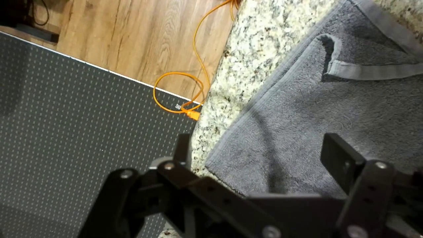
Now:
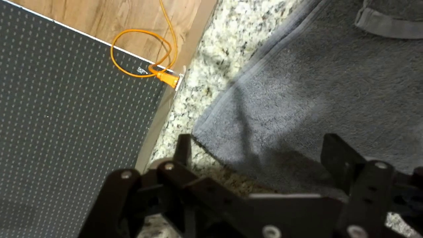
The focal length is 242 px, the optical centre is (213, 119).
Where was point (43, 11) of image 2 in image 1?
[101, 64]
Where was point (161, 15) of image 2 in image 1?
[194, 58]
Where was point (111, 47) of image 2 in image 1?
[154, 89]
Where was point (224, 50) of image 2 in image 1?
[226, 98]
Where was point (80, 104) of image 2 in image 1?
[128, 138]
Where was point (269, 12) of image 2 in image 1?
[259, 67]
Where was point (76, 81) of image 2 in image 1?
[125, 119]
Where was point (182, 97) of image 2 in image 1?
[196, 135]
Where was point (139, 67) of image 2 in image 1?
[177, 104]
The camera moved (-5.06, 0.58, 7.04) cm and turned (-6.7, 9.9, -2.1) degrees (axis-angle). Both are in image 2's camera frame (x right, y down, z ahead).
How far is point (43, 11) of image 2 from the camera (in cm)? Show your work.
In image 1: (101, 64)
Lens distortion: small
With the camera's turn undone = (101, 64) rotated by (6.7, -9.9, 2.1) degrees = (43, 20)
Disparity in y = 20 - 11 = 9 px, too small to triangulate
Estimated depth ~ 95.1 cm
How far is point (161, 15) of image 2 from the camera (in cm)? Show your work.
In image 1: (194, 58)
Lens distortion: small
With the camera's turn undone = (194, 58) rotated by (6.7, -9.9, 2.1) degrees = (152, 23)
Disparity in x = 152 - 161 = -9 px, too small to triangulate
Estimated depth ~ 100.7 cm
